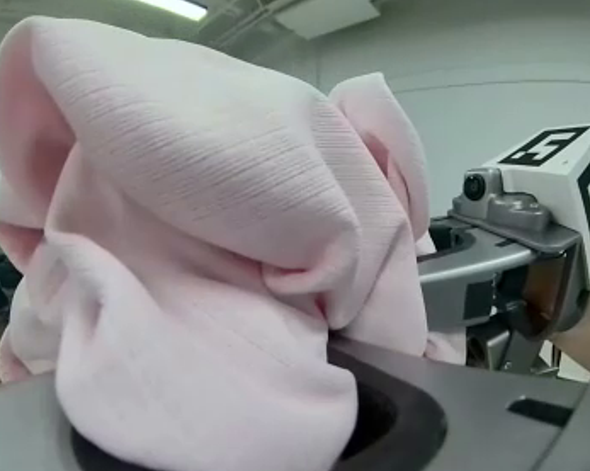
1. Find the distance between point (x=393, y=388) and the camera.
7.0 cm or so.
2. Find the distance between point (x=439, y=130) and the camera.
194.8 cm or so.
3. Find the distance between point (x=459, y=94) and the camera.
178.6 cm or so.
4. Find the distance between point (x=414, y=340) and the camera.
10.3 cm or so.
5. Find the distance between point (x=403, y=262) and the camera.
10.4 cm or so.
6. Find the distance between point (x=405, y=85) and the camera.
206.2 cm or so.
